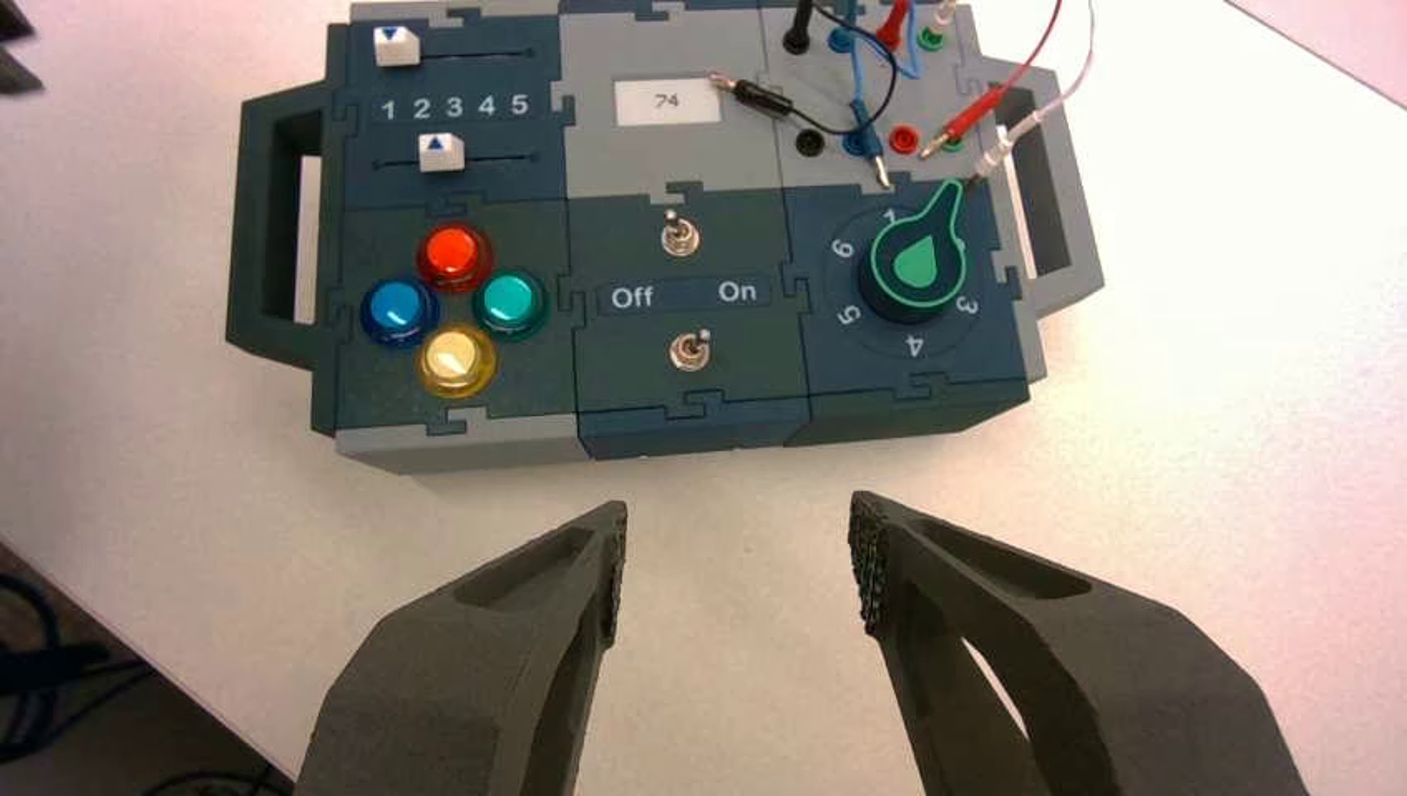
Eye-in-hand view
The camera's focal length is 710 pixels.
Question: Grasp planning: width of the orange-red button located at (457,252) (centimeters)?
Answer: 3 cm or so.

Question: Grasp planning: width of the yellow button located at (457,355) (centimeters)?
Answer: 3 cm or so.

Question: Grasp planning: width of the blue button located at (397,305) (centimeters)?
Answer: 3 cm or so.

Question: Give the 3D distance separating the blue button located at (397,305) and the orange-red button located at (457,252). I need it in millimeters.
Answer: They're about 33 mm apart.

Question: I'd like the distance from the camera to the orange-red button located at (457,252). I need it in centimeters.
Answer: Looks like 30 cm.

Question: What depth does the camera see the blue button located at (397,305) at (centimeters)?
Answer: The depth is 29 cm.

